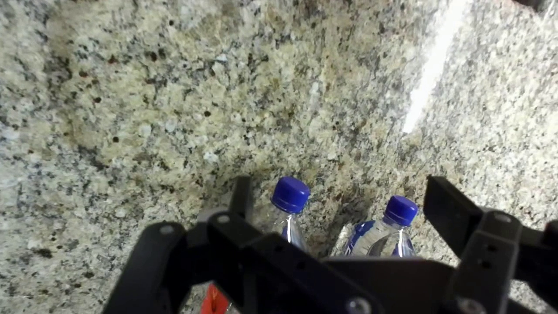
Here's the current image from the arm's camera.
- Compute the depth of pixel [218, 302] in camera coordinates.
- About 29 centimeters
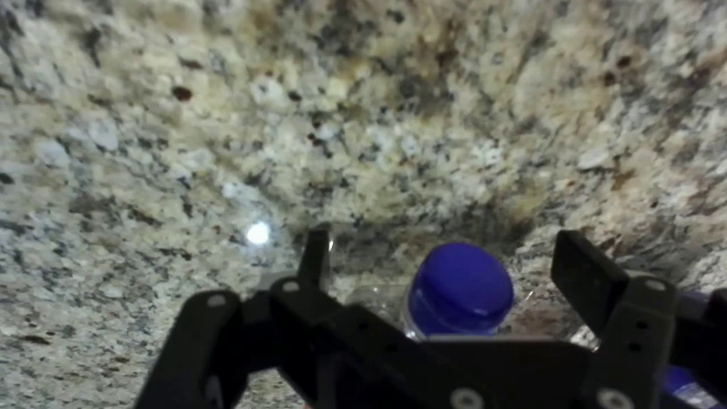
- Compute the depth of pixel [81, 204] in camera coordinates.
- About 15 centimeters
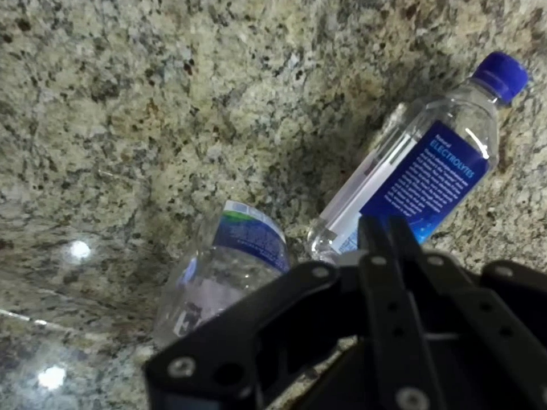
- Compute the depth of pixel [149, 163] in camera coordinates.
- About 32 centimeters
